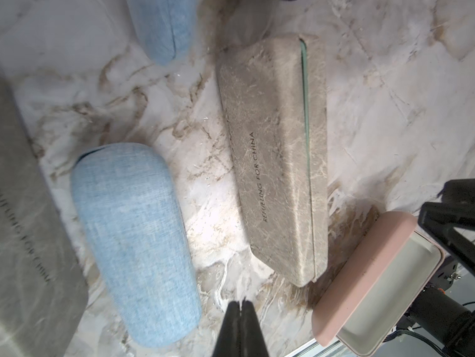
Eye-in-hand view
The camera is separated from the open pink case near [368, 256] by 9 inches.
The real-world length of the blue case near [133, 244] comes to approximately 6 inches.
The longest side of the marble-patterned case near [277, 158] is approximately 6 inches.
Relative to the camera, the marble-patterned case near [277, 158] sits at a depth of 5 inches.
